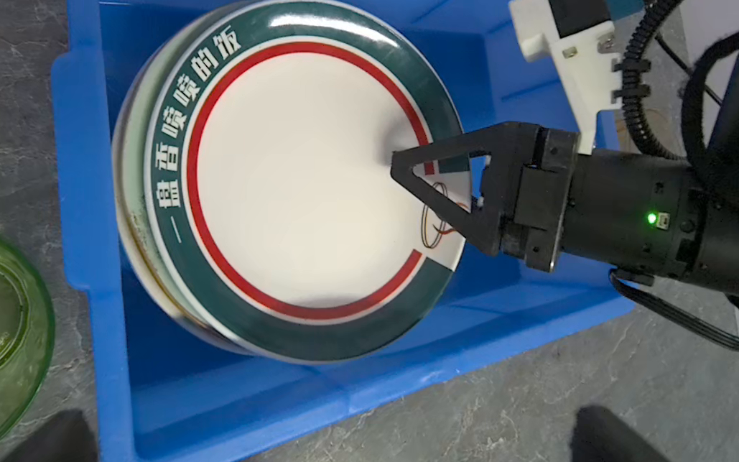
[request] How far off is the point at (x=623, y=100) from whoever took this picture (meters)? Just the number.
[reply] 0.245
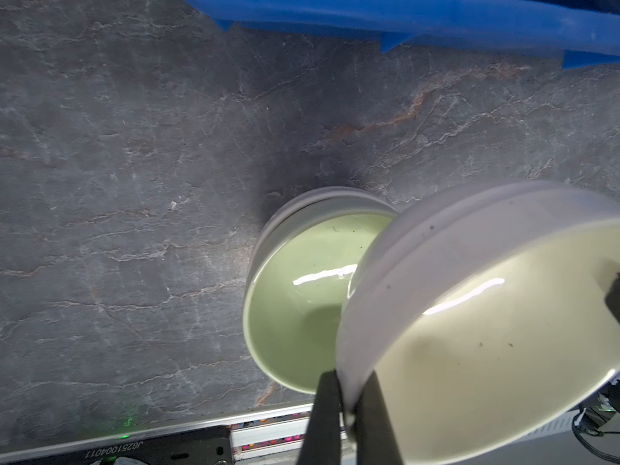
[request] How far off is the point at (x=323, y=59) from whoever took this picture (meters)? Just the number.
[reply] 0.196
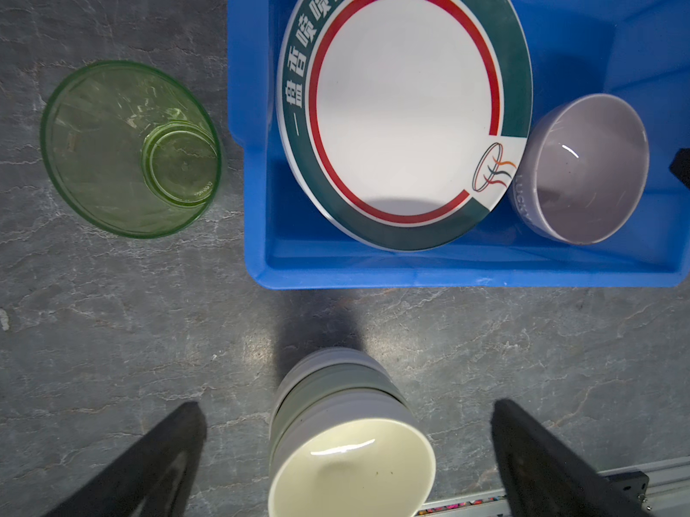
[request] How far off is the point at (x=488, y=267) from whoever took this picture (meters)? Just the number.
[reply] 0.210
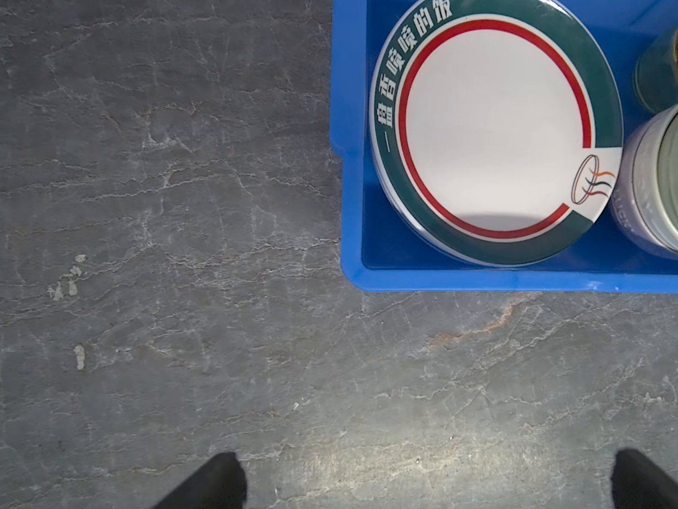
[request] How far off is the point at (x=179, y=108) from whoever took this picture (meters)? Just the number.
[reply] 0.331
